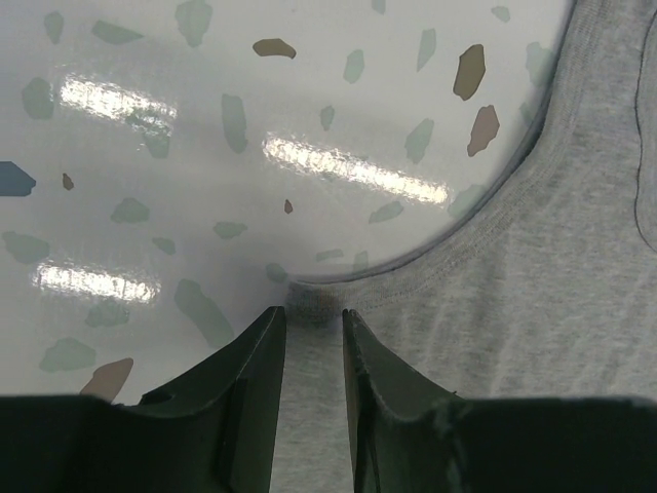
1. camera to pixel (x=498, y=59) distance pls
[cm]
15.5cm
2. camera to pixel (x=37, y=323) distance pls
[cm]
13.6cm
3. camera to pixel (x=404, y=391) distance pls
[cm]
7.5cm
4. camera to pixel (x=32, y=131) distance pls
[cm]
12.2cm
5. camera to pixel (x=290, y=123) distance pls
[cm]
14.1cm
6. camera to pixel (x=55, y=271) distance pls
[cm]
13.4cm
